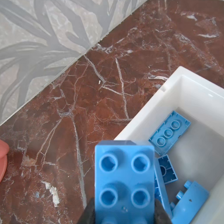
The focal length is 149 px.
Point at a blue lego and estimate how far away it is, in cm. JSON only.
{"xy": [123, 169], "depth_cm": 7.8}
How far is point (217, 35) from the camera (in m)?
0.27
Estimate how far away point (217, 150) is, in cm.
20.3
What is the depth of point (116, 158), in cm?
7.7
